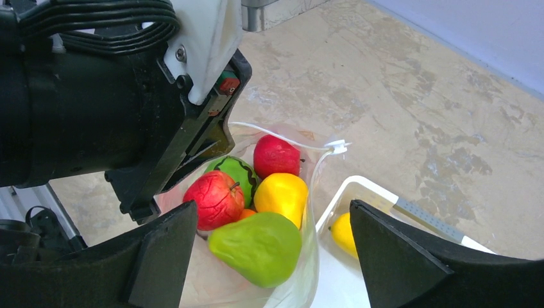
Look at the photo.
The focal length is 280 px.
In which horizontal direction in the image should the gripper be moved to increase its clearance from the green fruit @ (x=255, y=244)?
Right.
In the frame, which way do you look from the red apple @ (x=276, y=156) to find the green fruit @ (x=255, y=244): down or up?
Down.
